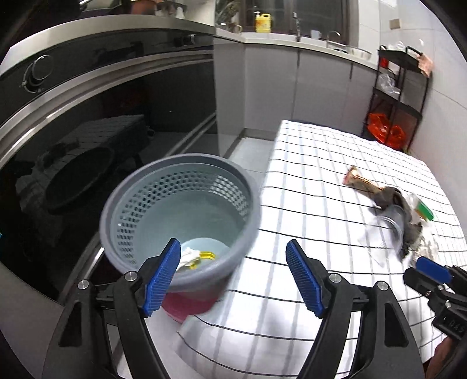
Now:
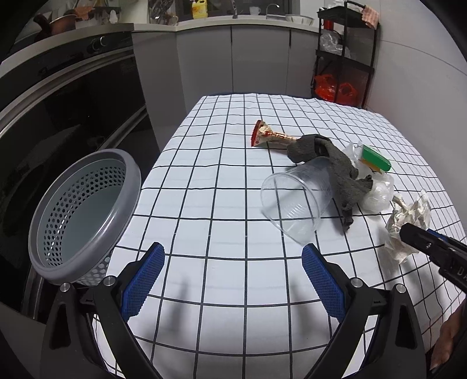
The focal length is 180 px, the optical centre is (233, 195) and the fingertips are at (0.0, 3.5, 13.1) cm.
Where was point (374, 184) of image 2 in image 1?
[422, 229]
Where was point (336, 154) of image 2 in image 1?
[406, 206]
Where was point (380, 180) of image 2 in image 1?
[425, 226]
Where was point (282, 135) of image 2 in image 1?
[368, 181]
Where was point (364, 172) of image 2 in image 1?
[416, 219]
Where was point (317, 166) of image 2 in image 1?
[394, 212]
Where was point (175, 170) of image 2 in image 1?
[289, 194]
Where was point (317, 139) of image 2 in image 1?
[396, 192]
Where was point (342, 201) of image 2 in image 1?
[408, 239]
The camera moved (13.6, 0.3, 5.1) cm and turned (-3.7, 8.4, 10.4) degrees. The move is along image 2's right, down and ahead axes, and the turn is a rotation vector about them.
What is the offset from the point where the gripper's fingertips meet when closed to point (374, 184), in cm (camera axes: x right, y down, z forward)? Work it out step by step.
Same point in image 1: (422, 229)
Lens distortion: too large to triangulate
Depth by eye ≈ 17.7 cm
Right of the camera ≈ 17.9 cm
Down from the camera ≈ -1.4 cm
Offset = (right, down, depth) − fingertips = (17.9, -1.4, 17.7) − (0.0, 3.5, 13.1) = (17.9, -4.9, 4.6) cm
Between the fingers? no
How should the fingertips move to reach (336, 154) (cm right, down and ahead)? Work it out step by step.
Same point in image 1: (406, 206)
Lens distortion: too large to triangulate
Depth by eye ≈ 18.3 cm
Right of the camera ≈ 12.0 cm
Down from the camera ≈ -4.8 cm
Offset = (right, down, depth) − fingertips = (12.0, -4.8, 18.3) − (0.0, 3.5, 13.1) = (12.0, -8.3, 5.2) cm
Between the fingers? no
